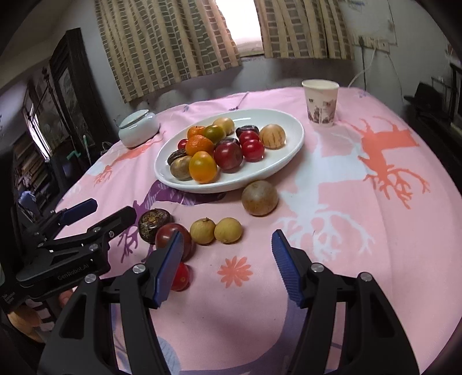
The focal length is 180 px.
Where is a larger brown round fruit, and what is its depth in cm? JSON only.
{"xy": [260, 198], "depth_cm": 18.2}
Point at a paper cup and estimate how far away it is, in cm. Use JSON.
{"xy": [320, 102], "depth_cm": 25.5}
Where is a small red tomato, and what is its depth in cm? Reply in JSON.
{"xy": [180, 277], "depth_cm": 13.9}
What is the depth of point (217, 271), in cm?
15.7
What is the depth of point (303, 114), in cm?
34.5
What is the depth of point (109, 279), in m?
0.067
